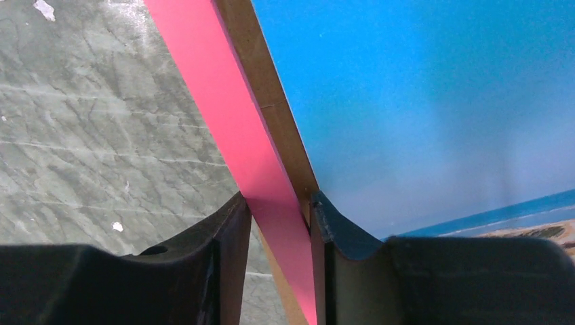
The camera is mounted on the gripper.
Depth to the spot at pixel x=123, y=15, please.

About 12.2 centimetres

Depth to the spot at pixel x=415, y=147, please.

About 14.0 centimetres

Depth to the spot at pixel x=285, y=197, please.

About 12.8 centimetres

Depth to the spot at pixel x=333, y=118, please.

About 13.4 centimetres

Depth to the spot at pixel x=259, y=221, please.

About 13.4 centimetres

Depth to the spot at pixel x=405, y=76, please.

About 12.6 centimetres

